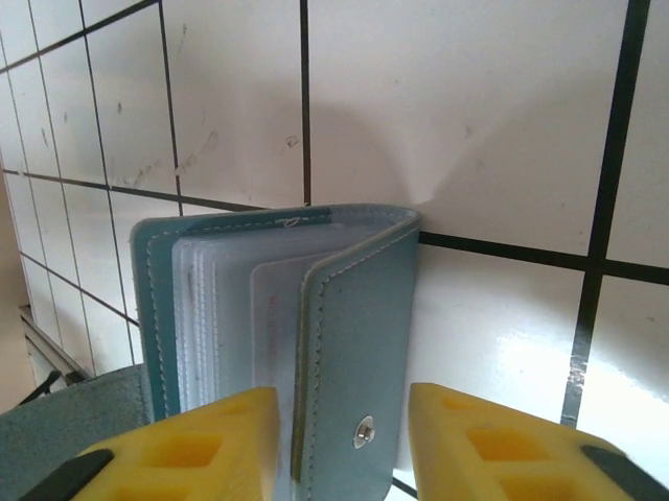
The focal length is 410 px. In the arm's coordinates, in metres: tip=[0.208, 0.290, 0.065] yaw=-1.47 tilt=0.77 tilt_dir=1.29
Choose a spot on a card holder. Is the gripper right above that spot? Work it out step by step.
Card holder: at (361, 346)
Where the gripper would land: (454, 335)
Error right in the picture ≈ -0.007 m
Error up in the picture ≈ 0.007 m (as if seen from straight overhead; perspective puts the point's pixel below the landing spot)
Picture right, in the arm's axes = (cos(yaw), sin(yaw)) = (cos(-1.47), sin(-1.47)) = (0.101, -0.995)
Picture up, in the arm's axes = (-sin(yaw), cos(yaw)) = (0.995, 0.101)
Move = error right · picture right + error up · picture up = -0.007 · (0.101, -0.995) + 0.007 · (0.995, 0.101) = (0.006, 0.008) m
Goal = tip + move = (0.208, 0.290) + (0.006, 0.008) = (0.214, 0.298) m
Distance to move = √(0.006² + 0.008²) = 0.010 m
Lined up (within 0.02 m)? 0.010 < 0.02, so yes
